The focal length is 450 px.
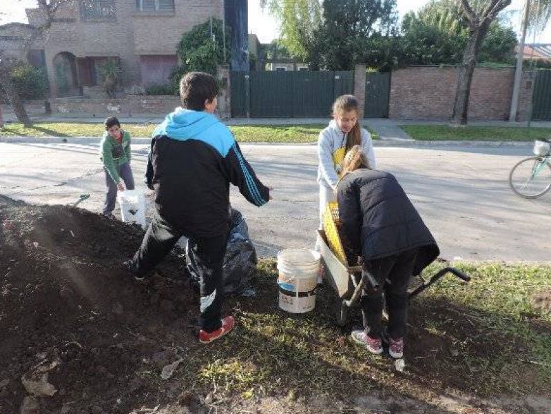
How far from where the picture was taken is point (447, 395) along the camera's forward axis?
2949 millimetres

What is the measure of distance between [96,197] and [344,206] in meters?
5.83

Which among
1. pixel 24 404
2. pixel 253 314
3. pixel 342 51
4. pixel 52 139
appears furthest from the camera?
pixel 342 51

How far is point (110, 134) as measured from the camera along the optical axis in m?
6.05

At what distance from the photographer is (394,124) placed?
1854 centimetres

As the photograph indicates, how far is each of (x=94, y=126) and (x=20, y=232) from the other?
14538 mm

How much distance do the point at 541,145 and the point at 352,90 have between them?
13.3m

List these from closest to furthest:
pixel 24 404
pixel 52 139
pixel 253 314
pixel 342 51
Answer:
pixel 24 404
pixel 253 314
pixel 52 139
pixel 342 51

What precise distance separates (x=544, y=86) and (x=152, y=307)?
68.2 ft

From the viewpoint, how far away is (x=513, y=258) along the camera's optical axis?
5.22 m

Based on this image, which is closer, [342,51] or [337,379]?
[337,379]

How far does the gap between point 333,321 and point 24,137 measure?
15.0m

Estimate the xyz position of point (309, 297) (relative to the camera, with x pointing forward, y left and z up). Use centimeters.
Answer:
(378, -28, -75)

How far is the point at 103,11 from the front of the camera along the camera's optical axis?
86.1ft

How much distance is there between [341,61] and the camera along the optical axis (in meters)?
22.9

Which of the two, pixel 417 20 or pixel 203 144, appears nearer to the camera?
pixel 203 144

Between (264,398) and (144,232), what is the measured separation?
2673 millimetres

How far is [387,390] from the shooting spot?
2.99 meters

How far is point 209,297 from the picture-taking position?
3.30 m

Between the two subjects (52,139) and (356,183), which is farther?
(52,139)

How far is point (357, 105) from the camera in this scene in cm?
388

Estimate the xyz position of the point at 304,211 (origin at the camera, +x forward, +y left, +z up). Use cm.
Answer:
(699, -45, -7)

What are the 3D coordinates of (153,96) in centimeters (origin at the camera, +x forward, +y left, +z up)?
(2125, 566, 509)
